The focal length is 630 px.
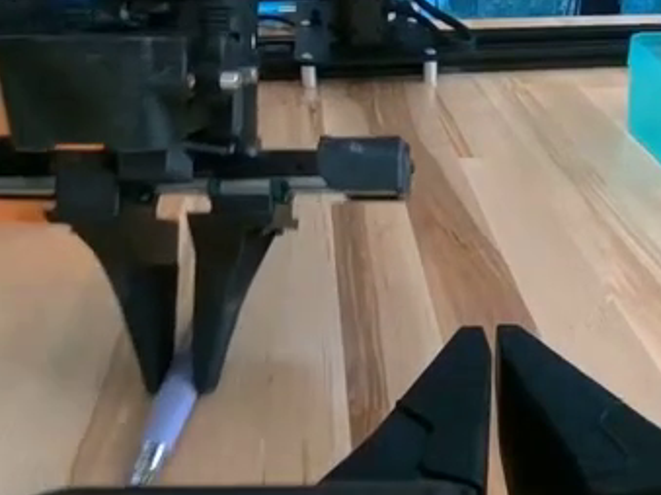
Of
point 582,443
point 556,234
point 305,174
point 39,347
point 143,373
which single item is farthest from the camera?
point 556,234

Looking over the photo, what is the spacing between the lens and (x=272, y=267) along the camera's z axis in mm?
335

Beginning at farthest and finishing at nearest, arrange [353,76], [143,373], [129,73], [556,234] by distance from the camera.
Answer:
[353,76] > [556,234] > [143,373] > [129,73]

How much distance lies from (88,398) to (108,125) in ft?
0.408

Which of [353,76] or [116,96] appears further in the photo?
[353,76]

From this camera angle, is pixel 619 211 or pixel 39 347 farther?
pixel 619 211

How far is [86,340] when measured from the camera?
0.300 meters

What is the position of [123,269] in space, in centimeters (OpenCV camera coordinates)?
(-7.6, 0.8, 25.4)

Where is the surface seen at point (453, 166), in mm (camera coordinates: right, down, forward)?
(83, -54, 417)

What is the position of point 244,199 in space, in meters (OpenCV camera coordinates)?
(-0.030, -0.018, 0.240)

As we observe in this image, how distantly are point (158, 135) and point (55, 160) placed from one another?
0.073 meters

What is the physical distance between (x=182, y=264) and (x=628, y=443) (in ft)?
0.992

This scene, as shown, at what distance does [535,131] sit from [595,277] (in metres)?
0.181

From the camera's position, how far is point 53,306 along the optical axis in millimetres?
321

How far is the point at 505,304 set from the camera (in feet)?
0.968

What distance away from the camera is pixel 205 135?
23.8cm

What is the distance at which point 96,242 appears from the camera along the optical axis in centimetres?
25.1

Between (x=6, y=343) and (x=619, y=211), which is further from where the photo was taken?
(x=619, y=211)

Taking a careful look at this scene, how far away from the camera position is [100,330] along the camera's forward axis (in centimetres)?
30.4

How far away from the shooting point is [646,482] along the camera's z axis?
0.173 feet

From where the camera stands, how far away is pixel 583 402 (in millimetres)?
71

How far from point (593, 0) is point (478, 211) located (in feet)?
7.979

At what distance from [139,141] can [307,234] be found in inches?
6.74
